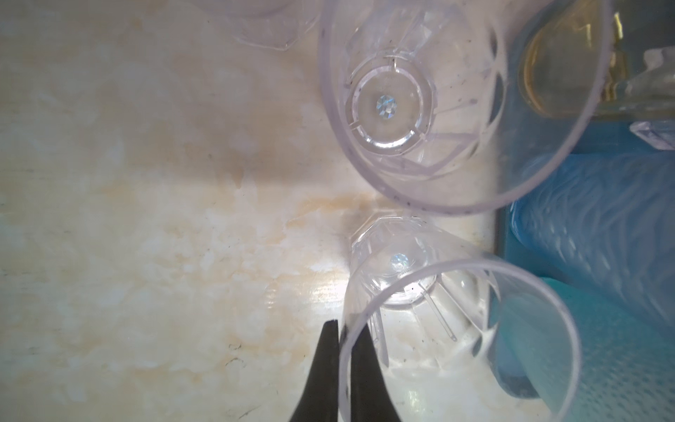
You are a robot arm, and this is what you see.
the spot at pixel (x=302, y=339) range from camera: 18.0 centimetres
the spot at pixel (x=311, y=249) camera depth: 16.6 centimetres
the spot at pixel (x=311, y=249) to the spot at pixel (x=302, y=339) dist: 6.9 centimetres
distance between the spot at pixel (x=196, y=216) and the spot at pixel (x=316, y=221): 7.9 centimetres
range to the spot at pixel (x=306, y=30): 13.9 centimetres
viewer distance to the spot at pixel (x=174, y=366): 17.6 centimetres
